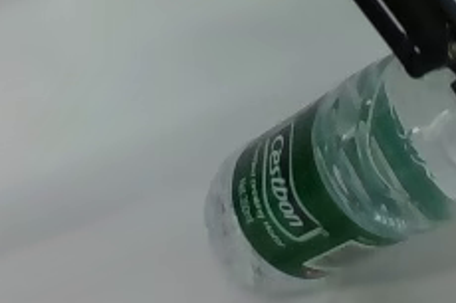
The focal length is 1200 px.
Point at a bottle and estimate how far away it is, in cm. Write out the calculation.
Position in the image: (385, 159)
Edges: (370, 68), (452, 217)
Span in pixels = sqrt((452 - 370)^2 + (217 - 68)^2) = 170 px
Physical span: about 5.6 cm
Depth = focal length * physical span / span in pixels = 1200 * 5.6 / 170 = 39.5 cm
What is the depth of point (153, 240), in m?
0.523
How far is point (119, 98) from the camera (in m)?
0.644
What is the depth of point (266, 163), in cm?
44.6
